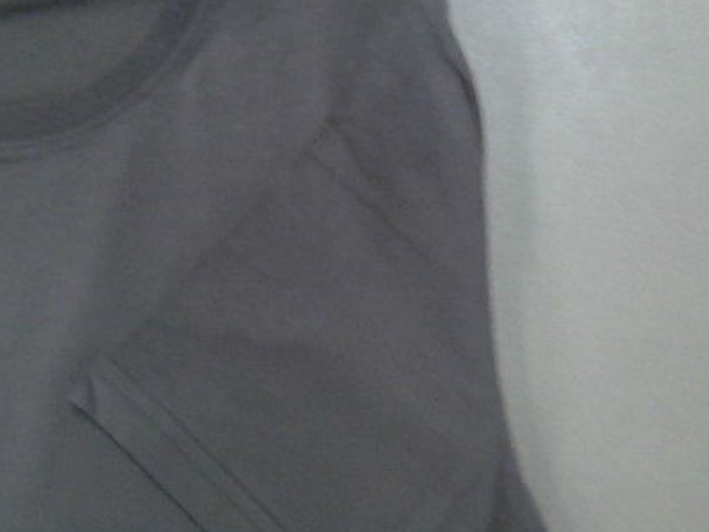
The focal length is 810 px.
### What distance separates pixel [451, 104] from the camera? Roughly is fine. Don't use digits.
Thirty-three centimetres

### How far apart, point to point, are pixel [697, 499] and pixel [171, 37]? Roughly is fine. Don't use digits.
Twenty-eight centimetres

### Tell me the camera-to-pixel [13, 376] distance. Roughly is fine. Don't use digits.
Thirty-three centimetres

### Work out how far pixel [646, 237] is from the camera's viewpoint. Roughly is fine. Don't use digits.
Thirty-two centimetres

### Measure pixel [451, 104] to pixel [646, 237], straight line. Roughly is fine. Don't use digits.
Nine centimetres

